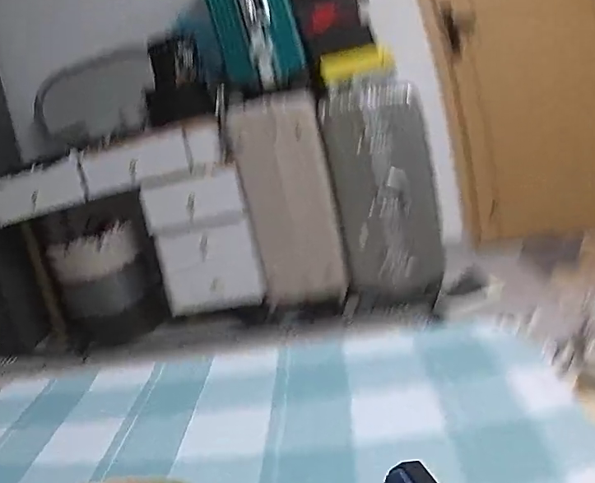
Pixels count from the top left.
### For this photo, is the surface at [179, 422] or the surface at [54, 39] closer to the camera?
surface at [179, 422]

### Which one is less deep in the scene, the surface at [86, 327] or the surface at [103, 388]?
surface at [103, 388]

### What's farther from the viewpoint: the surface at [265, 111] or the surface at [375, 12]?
surface at [375, 12]

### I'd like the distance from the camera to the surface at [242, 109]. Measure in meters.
1.66

